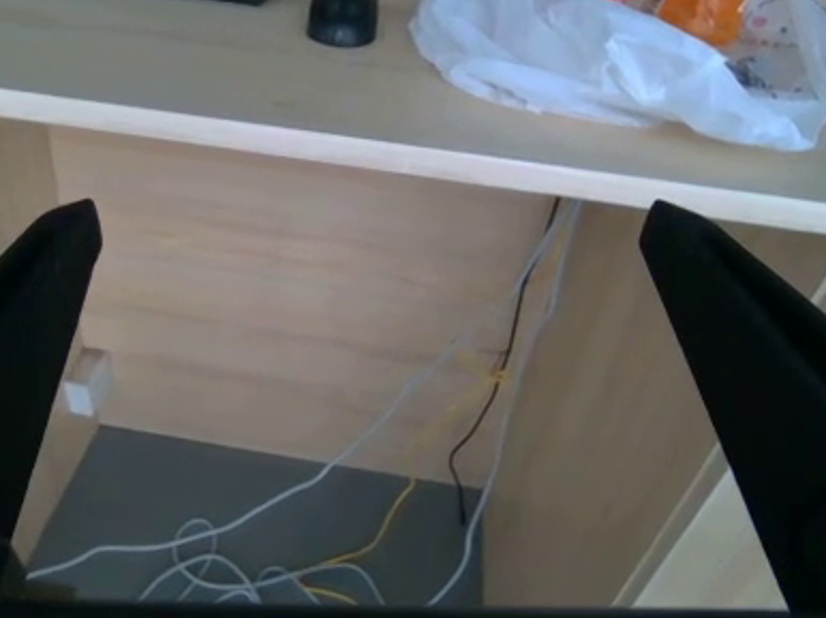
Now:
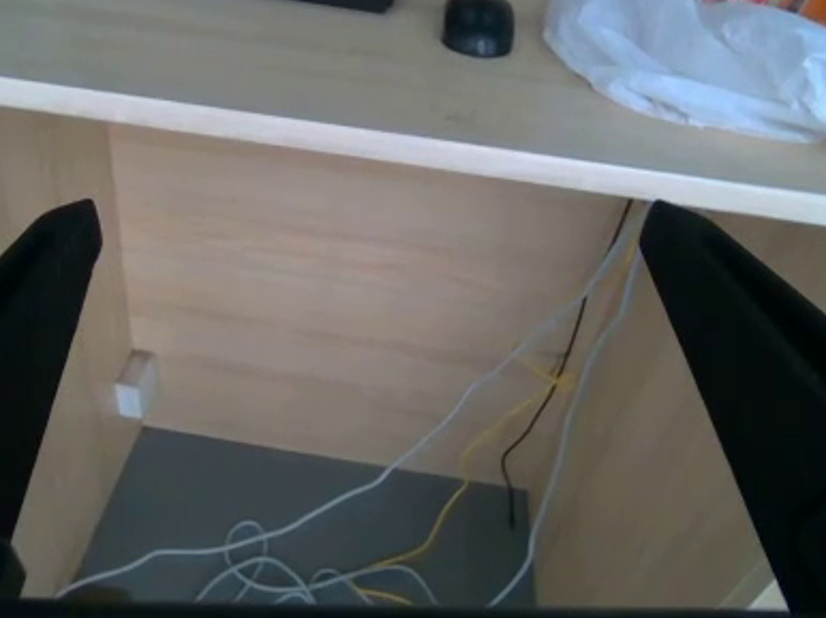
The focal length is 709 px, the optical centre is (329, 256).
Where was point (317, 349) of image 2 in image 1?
[263, 347]
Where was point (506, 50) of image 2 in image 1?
[368, 40]
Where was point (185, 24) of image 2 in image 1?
[51, 16]
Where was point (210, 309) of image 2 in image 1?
[156, 306]
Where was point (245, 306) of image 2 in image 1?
[189, 304]
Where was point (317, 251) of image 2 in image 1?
[256, 248]
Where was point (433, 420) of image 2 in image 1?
[382, 418]
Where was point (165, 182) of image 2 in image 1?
[103, 180]
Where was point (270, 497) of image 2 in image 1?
[221, 494]
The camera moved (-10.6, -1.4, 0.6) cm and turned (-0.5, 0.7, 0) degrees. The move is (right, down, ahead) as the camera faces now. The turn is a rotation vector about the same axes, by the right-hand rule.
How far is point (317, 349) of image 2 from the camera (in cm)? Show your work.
In image 1: (263, 347)
Lens distortion: small
Corrected for the turn = (263, 347) rotated by (0.5, -0.7, 0) degrees = (254, 341)
Parallax in x = 254 - 317 = -63 px
Pixels from centre = 254 - 329 = -75 px
Depth = (focal length * move right - pixels from centre * move ahead) / parallax = (709 * (-10.6) - (-75) * 0.6) / (-63) = (-7515.4 - (-45)) / (-63) = -7470.4 / (-63) = 118.6 cm
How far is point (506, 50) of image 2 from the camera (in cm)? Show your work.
In image 1: (368, 40)
Lens distortion: small
Corrected for the turn = (368, 40) rotated by (0.5, -0.7, 0) degrees = (359, 33)
Parallax in x = 359 - 506 = -147 px
Pixels from centre = 359 - 329 = 30 px
Depth = (focal length * move right - pixels from centre * move ahead) / parallax = (709 * (-10.6) - 30 * 0.6) / (-147) = (-7515.4 - 18) / (-147) = -7533.4 / (-147) = 51.2 cm
